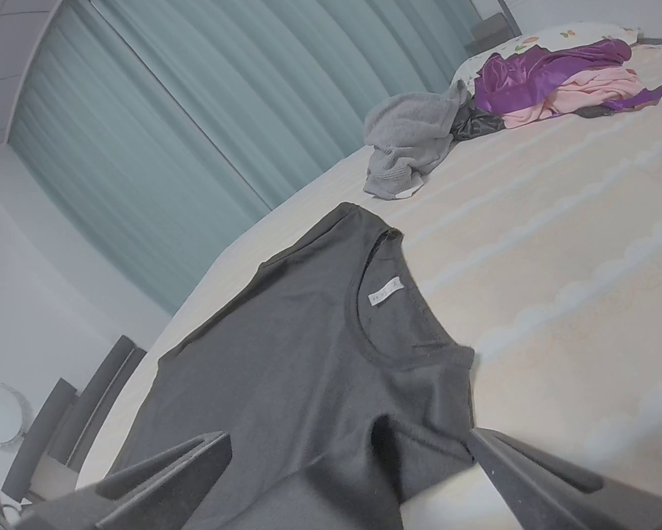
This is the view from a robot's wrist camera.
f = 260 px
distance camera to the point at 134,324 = 204.9cm.
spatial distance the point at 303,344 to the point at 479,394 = 16.8cm.
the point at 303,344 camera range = 24.4cm.
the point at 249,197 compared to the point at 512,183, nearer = The point at 512,183.
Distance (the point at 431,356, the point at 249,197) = 173.8cm.
